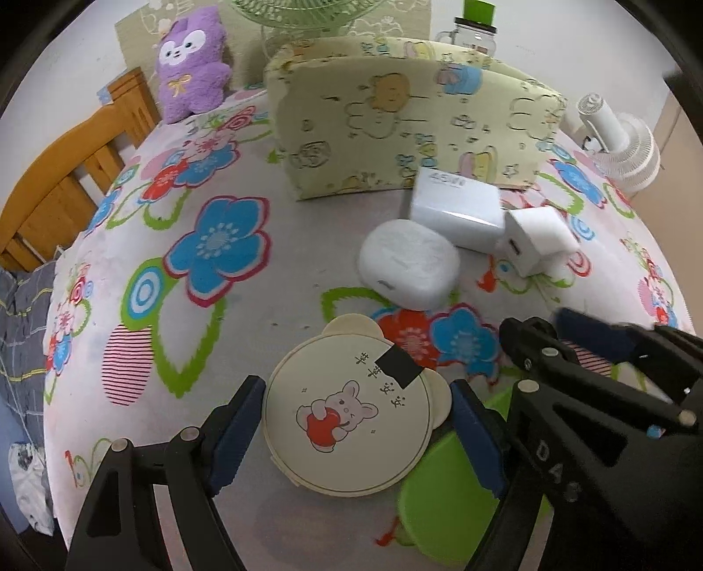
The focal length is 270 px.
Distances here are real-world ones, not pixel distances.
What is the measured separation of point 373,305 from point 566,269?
0.144 meters

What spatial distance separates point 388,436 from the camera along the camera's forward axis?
100 millimetres

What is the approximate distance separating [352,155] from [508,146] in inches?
4.26

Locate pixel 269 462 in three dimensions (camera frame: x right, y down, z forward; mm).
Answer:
(-39, 71, 105)

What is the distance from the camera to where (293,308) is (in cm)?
13.9

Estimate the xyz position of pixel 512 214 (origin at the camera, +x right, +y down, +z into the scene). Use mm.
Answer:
(96, -57, 138)

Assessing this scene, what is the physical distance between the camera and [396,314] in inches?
5.36

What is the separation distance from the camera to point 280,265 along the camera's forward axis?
152 mm

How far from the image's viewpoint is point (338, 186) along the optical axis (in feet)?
0.546

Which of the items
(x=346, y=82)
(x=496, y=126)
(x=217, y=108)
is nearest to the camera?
(x=346, y=82)

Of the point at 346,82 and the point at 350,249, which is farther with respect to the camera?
the point at 350,249

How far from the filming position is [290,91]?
9.8 cm

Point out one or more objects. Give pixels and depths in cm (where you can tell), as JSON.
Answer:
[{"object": "purple plush", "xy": [190, 57]}, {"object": "white rounded case", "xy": [408, 263], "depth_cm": 13.0}, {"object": "small white fan", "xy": [623, 145]}, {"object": "smaller white charger", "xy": [535, 242], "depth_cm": 12.8}, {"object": "wooden chair", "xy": [57, 175]}, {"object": "yellow cartoon-print fabric box", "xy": [408, 131], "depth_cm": 13.0}]

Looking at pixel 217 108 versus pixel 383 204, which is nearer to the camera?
pixel 383 204

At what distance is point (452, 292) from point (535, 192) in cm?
14.9

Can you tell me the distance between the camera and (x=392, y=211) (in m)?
0.169

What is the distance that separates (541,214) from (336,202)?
0.140 meters

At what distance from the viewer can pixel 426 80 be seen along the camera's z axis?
0.322 feet
